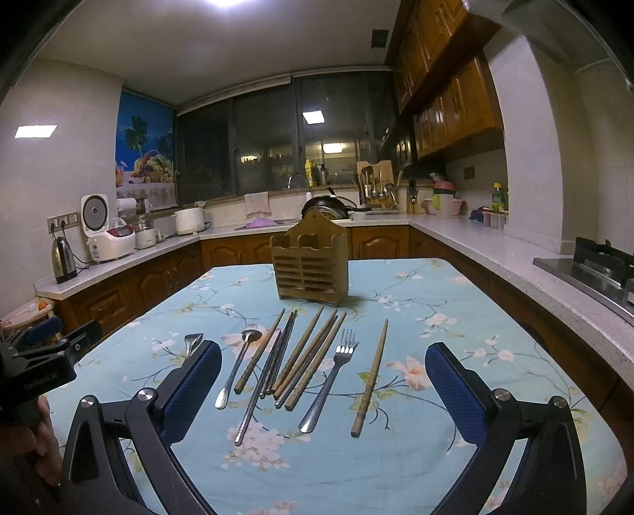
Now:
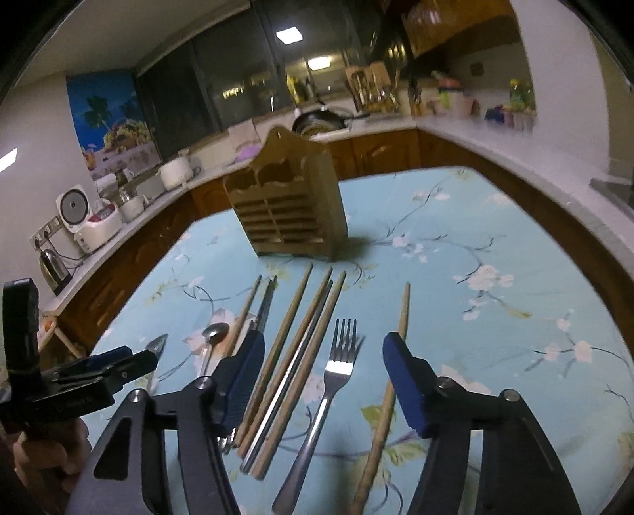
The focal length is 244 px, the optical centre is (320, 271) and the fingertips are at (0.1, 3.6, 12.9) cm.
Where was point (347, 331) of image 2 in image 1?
[349, 338]
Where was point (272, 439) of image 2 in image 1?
[299, 388]
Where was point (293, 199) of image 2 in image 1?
[320, 261]
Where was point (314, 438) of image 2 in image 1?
[328, 387]
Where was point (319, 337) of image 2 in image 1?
[329, 341]
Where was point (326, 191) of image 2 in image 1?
[340, 261]
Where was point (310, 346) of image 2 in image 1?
[323, 344]
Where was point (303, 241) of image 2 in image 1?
[319, 290]
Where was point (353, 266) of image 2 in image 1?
[351, 310]
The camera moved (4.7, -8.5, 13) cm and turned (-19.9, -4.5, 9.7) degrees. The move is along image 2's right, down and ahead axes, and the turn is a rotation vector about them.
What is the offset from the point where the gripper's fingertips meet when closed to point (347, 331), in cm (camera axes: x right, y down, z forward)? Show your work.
Same point in image 1: (349, 338)
Lens distortion: small
Corrected for the turn = (349, 338) rotated by (19.9, 4.5, -9.7) degrees = (371, 245)
Disparity in y = 245 − 331 = -86 px
Pixels from centre = 245 − 271 = -26 px
Depth = (focal length × move down − pixels from centre × move ahead) ÷ disparity = (244 × (-8.5) − (-26) × 13) ÷ (-86) = (-2074 − (-338)) ÷ (-86) = -1736 ÷ (-86) = 20.2 cm
Right of the camera ≈ 2.3 cm
Down from the camera ≈ 5.1 cm
From the fingertips = (right, down, depth) − fingertips = (2.3, 5.1, 20.2) − (0.1, 3.6, 12.9) = (2.2, 1.5, 7.3) cm
Between the fingers? no
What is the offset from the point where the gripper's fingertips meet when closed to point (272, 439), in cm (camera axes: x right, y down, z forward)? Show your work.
Same point in image 1: (299, 388)
Lens distortion: too large to triangulate
Depth ≈ 14.5 cm
Right of the camera ≈ -3.5 cm
Down from the camera ≈ 12.2 cm
From the fingertips = (right, down, depth) − fingertips = (-3.5, 12.2, 14.5) − (0.1, 3.6, 12.9) = (-3.6, 8.6, 1.6) cm
Between the fingers? no
